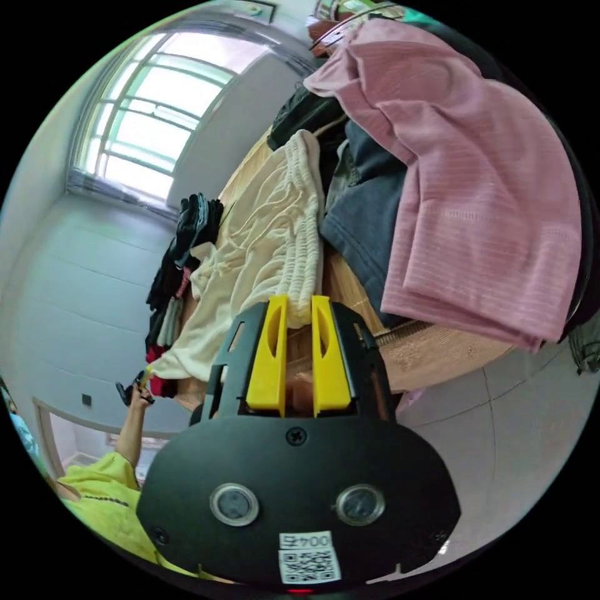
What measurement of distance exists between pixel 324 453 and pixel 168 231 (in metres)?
3.392

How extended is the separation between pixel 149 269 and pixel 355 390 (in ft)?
9.566

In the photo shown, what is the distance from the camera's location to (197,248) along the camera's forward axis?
3.031 feet

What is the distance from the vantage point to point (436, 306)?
12.5 cm

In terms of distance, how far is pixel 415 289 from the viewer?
13.0 centimetres

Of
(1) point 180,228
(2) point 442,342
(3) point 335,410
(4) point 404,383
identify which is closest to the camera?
(3) point 335,410

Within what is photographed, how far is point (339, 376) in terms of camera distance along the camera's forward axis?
0.229ft

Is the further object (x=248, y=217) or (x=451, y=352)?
(x=248, y=217)

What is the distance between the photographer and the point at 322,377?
70 mm

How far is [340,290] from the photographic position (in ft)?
0.738

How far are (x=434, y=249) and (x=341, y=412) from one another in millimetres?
144

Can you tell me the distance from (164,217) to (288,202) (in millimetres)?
3164

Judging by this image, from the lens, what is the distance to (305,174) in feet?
0.857

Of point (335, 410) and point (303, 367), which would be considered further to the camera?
point (303, 367)

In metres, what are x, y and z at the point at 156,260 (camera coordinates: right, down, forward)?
(-2.148, -0.690, 2.021)

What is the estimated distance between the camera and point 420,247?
5.01 inches

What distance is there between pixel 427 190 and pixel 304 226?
0.563 feet

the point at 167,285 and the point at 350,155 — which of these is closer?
the point at 350,155

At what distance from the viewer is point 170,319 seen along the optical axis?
113.3 cm

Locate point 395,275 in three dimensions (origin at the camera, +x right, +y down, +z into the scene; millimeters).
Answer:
(85, -29, 147)

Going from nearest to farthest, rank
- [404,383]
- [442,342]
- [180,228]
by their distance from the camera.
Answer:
[442,342] → [404,383] → [180,228]

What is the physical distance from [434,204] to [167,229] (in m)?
3.386

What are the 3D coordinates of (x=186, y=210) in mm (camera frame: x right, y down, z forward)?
(-752, -623, 900)
